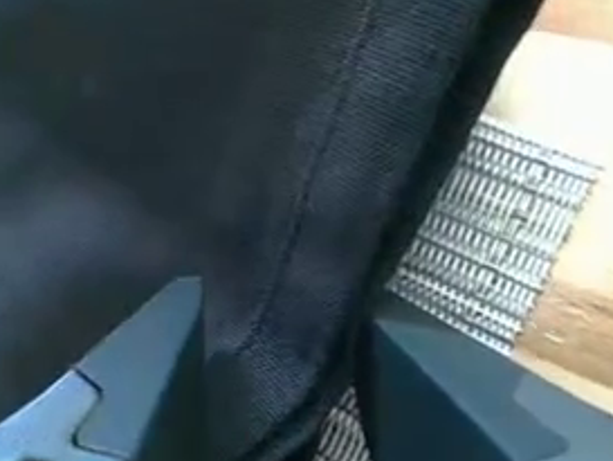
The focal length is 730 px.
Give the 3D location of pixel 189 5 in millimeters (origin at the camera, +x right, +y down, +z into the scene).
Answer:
(-19, -36, 112)

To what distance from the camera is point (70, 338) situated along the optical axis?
126 millimetres

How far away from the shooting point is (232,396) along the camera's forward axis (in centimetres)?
10.6

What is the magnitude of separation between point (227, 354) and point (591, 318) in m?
0.05

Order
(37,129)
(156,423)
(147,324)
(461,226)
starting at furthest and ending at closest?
(37,129) → (461,226) → (147,324) → (156,423)

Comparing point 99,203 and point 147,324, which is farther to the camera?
point 99,203

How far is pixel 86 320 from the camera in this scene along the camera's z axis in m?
0.12

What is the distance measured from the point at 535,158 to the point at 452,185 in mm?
11

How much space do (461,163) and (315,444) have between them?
4.6 cm

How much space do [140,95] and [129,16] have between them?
13 mm

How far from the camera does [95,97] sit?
0.408 ft

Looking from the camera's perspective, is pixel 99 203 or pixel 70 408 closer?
pixel 70 408

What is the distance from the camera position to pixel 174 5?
4.47 inches

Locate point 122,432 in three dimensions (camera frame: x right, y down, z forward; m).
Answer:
(-0.016, 0.017, 0.061)

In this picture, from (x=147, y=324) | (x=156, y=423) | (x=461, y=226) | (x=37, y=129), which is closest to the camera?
(x=156, y=423)

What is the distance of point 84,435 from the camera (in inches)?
2.35

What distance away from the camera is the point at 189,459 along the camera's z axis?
0.09 meters

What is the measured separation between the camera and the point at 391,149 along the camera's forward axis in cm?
9.8

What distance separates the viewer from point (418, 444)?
0.268 feet

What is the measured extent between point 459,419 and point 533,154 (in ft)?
0.15

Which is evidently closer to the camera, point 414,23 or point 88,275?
point 414,23

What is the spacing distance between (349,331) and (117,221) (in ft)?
0.15

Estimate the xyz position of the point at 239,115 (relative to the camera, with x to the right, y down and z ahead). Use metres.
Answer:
(-0.011, -0.018, 0.112)
